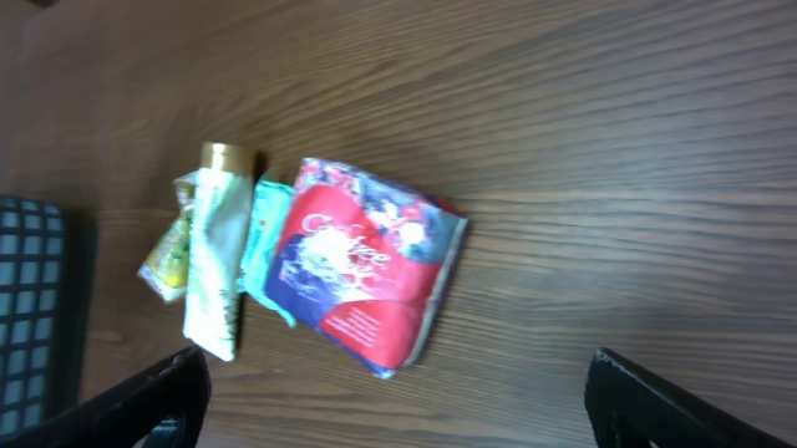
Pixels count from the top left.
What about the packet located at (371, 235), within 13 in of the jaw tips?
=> yes
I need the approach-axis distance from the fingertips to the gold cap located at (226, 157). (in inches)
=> 11.6 in along the approach axis.
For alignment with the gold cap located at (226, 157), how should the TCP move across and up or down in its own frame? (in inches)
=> Go 6.3 in left and 1.2 in down.
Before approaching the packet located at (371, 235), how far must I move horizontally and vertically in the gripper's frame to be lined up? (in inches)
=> Move the gripper 0.7 in left and 2.1 in down.
